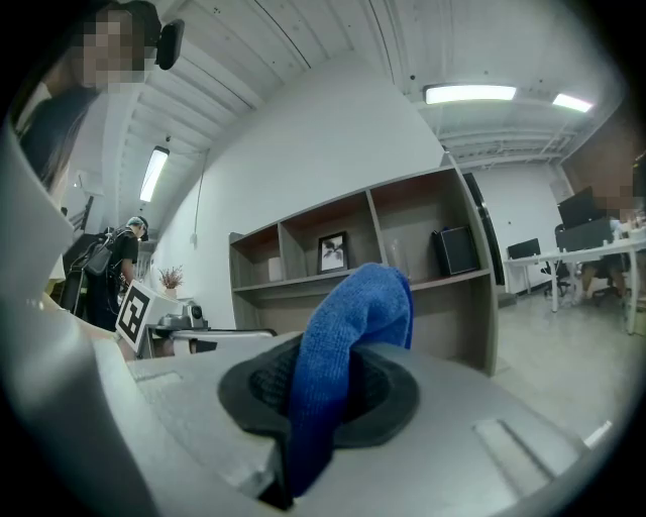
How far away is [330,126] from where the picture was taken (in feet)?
2.176

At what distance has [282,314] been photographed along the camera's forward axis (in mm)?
643

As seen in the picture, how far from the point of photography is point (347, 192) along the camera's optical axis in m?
0.591

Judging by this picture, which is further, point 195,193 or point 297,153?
point 195,193

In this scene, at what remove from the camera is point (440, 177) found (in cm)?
32.9

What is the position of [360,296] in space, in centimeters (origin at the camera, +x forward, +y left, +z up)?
(8.6, -2.1, -2.2)

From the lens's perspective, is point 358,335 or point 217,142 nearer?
point 358,335

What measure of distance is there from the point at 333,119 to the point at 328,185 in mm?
438

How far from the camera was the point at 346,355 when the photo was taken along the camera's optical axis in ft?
0.239

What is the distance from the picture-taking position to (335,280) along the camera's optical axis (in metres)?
0.530

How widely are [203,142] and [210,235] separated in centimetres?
148.2

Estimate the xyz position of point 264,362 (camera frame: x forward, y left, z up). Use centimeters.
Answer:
(6.1, 2.8, -4.9)

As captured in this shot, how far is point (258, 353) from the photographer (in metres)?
0.066

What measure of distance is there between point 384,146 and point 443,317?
68.5 centimetres

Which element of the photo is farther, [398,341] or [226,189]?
[226,189]

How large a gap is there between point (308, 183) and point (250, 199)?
43.3cm

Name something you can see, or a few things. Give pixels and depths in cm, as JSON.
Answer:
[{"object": "cloth", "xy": [354, 313], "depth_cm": 8.0}]

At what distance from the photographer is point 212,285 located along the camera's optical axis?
1.017 m
